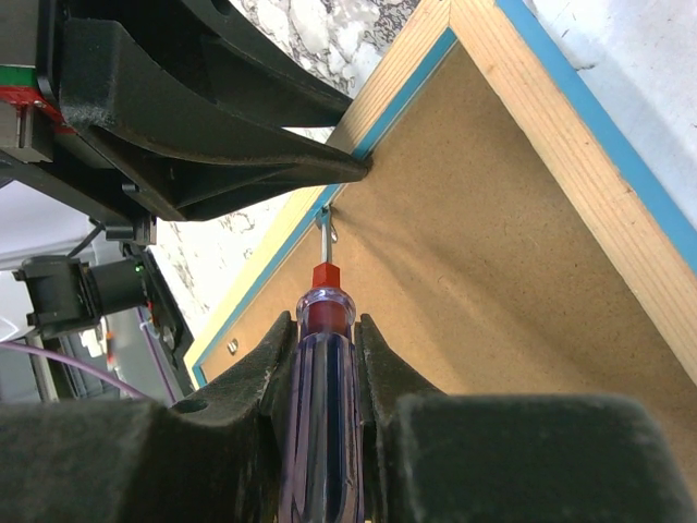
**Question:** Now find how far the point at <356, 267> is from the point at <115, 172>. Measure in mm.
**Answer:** Roughly 114 mm.

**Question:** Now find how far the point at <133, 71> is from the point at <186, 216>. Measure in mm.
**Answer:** Roughly 87 mm.

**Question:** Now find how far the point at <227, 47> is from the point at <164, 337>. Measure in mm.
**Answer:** Roughly 464 mm.

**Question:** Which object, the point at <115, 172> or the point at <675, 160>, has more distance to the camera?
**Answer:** The point at <115, 172>.

